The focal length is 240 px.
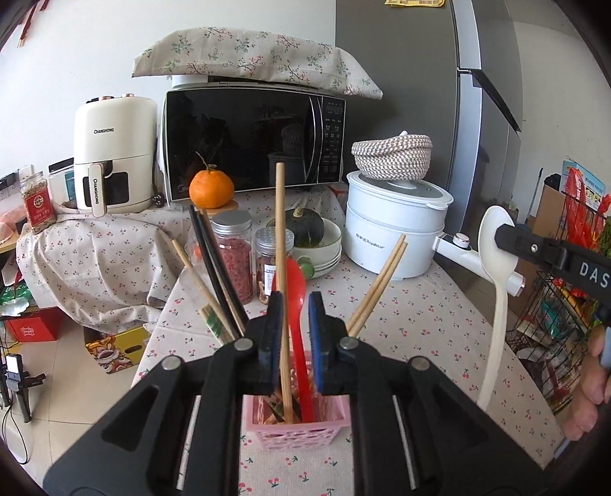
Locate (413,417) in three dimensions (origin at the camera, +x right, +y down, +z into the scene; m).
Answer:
(0.033, 0.050, 0.046)

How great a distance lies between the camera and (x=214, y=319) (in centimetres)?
13.7

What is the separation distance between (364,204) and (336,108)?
0.304 metres

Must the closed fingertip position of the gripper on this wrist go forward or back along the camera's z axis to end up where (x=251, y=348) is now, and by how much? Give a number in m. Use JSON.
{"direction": "back", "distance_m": 0.057}

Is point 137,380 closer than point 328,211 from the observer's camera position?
Yes

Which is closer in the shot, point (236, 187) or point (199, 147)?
point (199, 147)

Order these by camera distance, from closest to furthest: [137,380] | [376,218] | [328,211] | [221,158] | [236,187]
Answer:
1. [137,380]
2. [376,218]
3. [221,158]
4. [236,187]
5. [328,211]

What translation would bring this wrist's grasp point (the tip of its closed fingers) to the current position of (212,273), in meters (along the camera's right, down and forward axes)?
(-0.056, -0.012, 0.022)

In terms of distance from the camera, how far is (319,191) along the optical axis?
2.276 ft

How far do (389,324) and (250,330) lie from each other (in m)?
0.324

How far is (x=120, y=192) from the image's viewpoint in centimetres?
42.8

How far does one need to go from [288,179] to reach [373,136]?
36.1 cm

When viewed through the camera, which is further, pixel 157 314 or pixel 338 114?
pixel 338 114

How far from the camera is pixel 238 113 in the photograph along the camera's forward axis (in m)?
0.441

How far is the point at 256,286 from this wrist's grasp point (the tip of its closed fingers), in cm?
25.8

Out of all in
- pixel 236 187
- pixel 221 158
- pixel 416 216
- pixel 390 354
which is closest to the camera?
pixel 390 354

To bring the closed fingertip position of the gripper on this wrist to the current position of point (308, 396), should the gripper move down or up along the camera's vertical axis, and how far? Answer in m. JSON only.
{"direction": "down", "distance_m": 0.094}

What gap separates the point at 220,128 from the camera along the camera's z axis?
17.27 inches

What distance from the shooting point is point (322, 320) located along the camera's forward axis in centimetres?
9.1

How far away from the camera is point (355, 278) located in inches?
17.76

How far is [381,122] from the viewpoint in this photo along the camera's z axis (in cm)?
65.5

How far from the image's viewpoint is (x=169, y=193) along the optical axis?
0.442 metres

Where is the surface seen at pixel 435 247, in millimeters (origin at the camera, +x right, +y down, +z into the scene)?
(276, 14, 403)

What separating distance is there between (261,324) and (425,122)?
670 millimetres

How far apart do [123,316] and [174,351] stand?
1.109 ft

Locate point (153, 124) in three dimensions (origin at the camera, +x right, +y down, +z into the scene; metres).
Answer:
(-0.355, -0.289, 0.458)

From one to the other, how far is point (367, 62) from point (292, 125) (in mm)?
445
